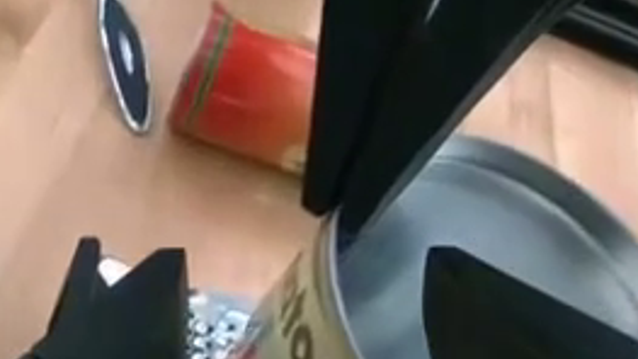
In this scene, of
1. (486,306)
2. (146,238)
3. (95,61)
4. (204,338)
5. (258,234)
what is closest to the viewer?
(486,306)

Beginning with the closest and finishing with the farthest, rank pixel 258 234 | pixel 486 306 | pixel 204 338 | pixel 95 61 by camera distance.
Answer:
pixel 486 306 < pixel 204 338 < pixel 258 234 < pixel 95 61

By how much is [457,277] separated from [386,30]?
0.127 ft

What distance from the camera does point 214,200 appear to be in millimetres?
394

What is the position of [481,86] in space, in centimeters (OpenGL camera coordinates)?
(2.3, 1.3, -11.5)

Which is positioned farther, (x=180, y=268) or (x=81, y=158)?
(x=81, y=158)

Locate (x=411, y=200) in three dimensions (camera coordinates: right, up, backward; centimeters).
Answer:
(1.6, -0.4, -14.3)

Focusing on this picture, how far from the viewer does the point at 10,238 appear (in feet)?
1.113

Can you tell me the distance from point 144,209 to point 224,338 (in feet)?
0.397

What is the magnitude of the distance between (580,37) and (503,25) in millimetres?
521

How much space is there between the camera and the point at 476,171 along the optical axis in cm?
15.2

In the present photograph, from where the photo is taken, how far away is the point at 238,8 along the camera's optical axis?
488 millimetres

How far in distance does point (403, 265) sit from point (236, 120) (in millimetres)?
256

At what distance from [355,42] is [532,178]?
0.054 m

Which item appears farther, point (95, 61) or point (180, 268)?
point (95, 61)

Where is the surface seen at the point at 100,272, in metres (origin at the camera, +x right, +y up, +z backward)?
(-0.075, -0.032, -0.264)

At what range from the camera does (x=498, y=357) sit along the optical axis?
0.282ft

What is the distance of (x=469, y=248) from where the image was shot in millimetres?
144

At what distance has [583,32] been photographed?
0.594 m

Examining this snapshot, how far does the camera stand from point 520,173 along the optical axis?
0.153m

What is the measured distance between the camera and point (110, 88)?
0.412 metres

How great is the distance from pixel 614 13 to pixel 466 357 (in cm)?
58.6

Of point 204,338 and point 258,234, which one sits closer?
point 204,338
